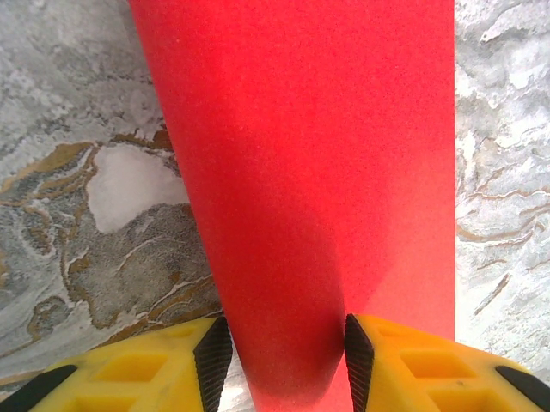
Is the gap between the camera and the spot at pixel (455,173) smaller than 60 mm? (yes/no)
no
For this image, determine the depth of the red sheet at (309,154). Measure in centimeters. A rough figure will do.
8 cm
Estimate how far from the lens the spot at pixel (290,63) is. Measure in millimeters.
72 mm
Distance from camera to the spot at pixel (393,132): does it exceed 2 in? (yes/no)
yes
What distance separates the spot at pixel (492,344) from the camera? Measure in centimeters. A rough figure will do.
16 cm
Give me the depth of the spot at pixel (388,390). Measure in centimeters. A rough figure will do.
6 cm
